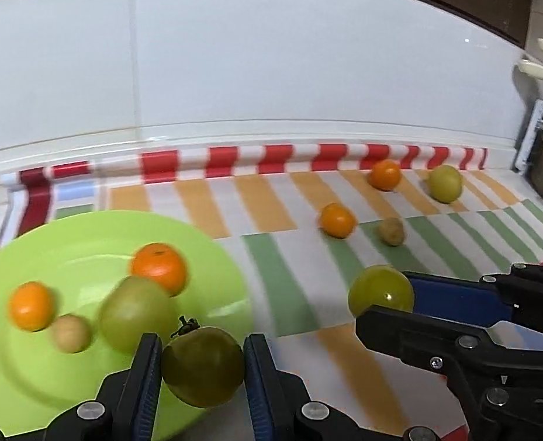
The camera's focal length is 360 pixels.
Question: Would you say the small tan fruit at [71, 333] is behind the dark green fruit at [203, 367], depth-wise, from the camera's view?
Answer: yes

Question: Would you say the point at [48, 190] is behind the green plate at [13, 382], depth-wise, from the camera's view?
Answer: yes

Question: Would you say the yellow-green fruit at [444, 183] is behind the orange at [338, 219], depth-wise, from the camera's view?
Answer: yes

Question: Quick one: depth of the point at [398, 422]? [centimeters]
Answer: 19.7 centimeters

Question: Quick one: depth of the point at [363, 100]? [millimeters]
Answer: 450 millimeters

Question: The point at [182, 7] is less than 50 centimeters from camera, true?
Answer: yes

